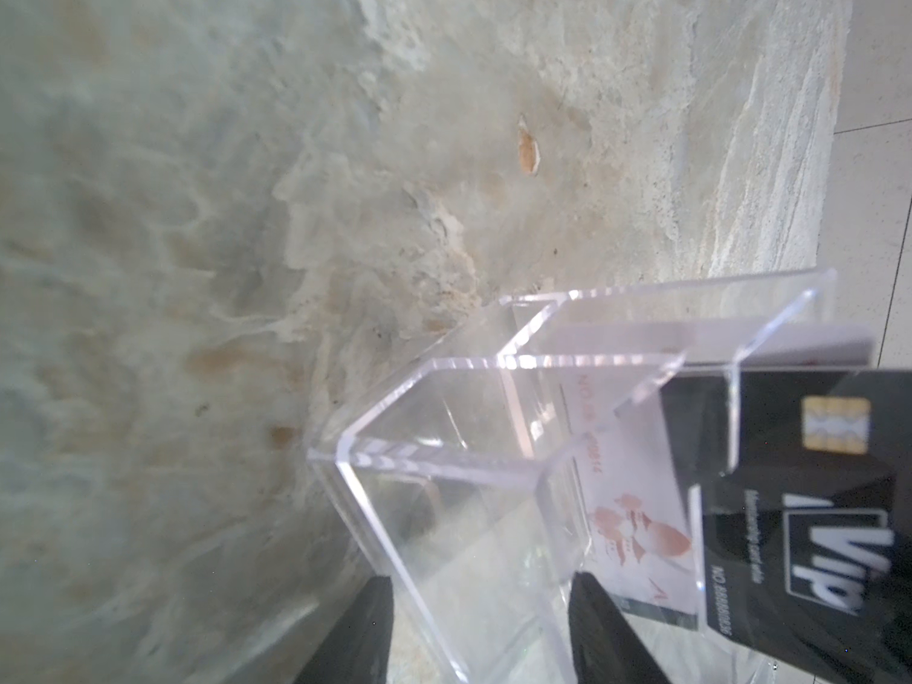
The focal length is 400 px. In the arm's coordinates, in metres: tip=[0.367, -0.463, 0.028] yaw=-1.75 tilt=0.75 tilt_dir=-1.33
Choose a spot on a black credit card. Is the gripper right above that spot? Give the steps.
Black credit card: at (859, 511)
Where the gripper would land: (431, 559)
Error right in the picture ≈ 0.045 m
Error up in the picture ≈ 0.027 m
Picture right, in the arm's axes = (cos(yaw), sin(yaw)) = (cos(-1.75), sin(-1.75)) = (-0.178, -0.984)
Picture up, in the arm's axes = (-sin(yaw), cos(yaw)) = (0.984, -0.178)
Move = error right * picture right + error up * picture up = 0.045 * (-0.178, -0.984) + 0.027 * (0.984, -0.178) = (0.019, -0.049) m
New position = tip + move = (0.367, -0.463) + (0.019, -0.049) = (0.386, -0.512) m
Length of the move = sqrt(0.019^2 + (-0.049)^2) = 0.053 m
Lined up (within 0.02 m)? 0.053 >= 0.02, so no
